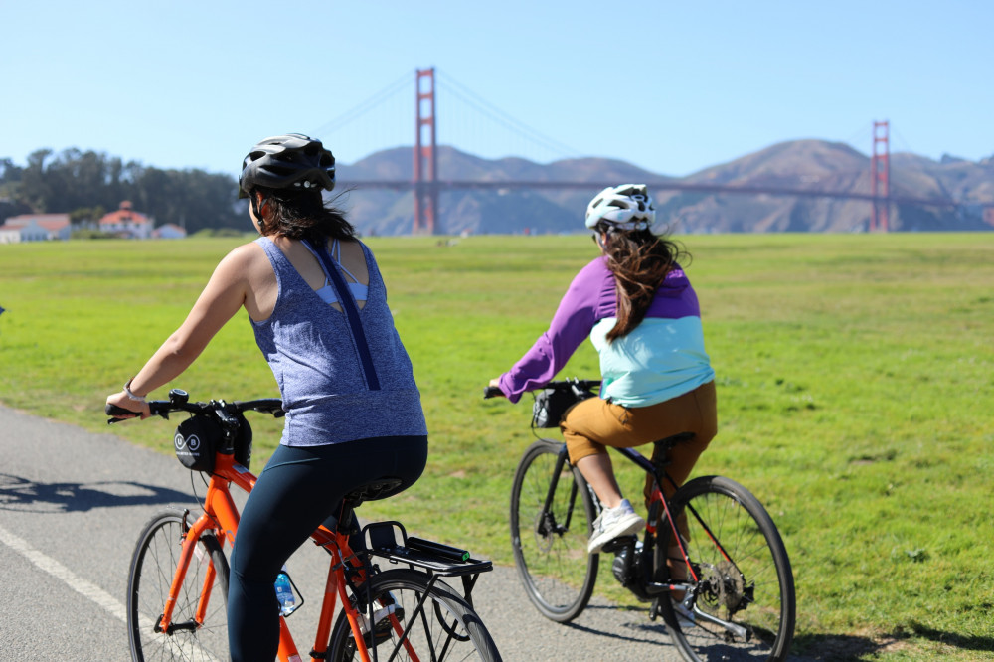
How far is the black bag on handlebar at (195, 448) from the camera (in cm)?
254.1
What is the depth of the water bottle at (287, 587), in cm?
245.9
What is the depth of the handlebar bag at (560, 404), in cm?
367.0
